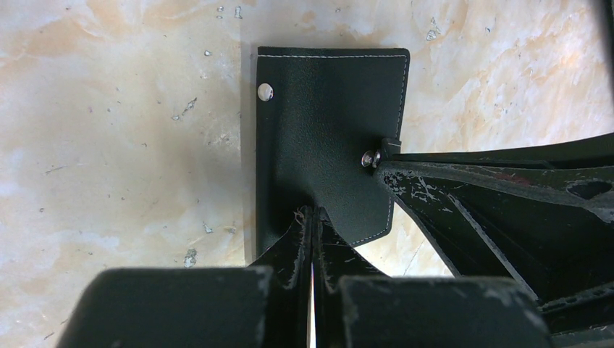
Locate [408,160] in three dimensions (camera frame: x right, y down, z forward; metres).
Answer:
(0.044, -0.006, 0.144)

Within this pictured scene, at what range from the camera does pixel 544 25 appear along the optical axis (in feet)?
0.796

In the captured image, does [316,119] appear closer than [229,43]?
No

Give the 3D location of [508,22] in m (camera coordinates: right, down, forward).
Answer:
(0.136, -0.105, 0.214)

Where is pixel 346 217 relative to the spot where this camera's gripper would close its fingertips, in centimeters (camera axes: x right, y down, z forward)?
(1.8, 0.4, 2.0)

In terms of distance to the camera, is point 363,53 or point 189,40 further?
point 363,53

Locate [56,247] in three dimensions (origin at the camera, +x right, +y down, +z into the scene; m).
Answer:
(-0.088, 0.025, 0.106)

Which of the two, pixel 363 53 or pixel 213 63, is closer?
pixel 213 63

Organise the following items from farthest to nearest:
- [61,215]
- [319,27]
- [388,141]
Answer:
[388,141] > [319,27] > [61,215]

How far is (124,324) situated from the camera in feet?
0.100

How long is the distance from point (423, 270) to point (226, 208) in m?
0.190

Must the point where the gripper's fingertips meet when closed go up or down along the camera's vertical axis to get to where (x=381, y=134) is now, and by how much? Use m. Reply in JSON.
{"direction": "up", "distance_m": 0.040}

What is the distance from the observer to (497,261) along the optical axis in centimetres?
12.0

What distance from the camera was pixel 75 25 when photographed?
0.297 feet

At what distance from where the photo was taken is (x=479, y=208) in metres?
0.121

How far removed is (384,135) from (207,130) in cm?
8.8

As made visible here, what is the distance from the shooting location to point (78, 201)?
10.5 centimetres

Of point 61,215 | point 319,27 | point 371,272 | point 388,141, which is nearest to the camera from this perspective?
point 371,272

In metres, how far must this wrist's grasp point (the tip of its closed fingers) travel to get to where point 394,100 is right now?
0.071

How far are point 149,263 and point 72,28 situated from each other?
87 millimetres

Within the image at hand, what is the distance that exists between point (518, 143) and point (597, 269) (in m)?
0.222

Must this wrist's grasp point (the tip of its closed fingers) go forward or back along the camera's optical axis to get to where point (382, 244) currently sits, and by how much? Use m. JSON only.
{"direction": "forward", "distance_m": 0.065}

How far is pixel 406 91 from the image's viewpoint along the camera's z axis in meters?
0.179

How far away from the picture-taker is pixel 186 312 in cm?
3.1

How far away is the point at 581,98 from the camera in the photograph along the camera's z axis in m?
0.338

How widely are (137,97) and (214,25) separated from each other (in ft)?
0.122

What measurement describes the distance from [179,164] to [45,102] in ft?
0.144
